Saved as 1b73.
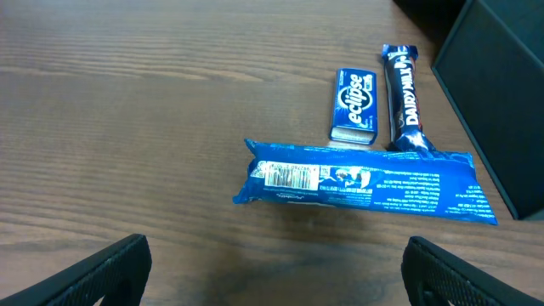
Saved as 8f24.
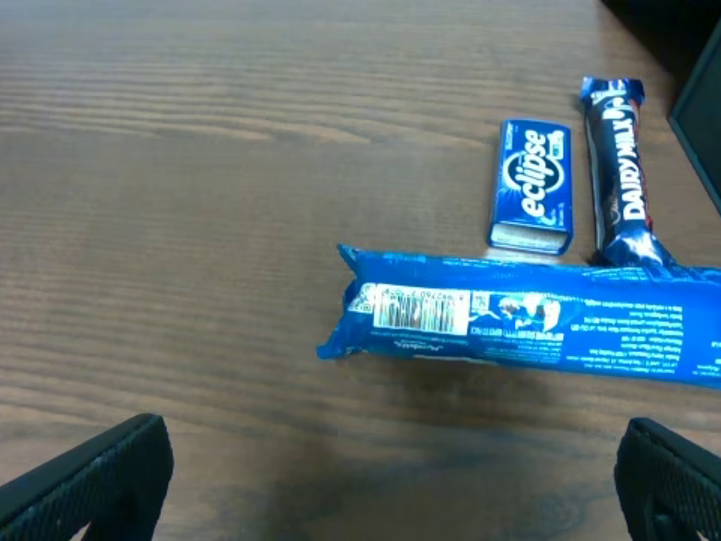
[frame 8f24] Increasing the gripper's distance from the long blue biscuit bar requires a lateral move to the left.
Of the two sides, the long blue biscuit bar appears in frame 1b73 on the right.
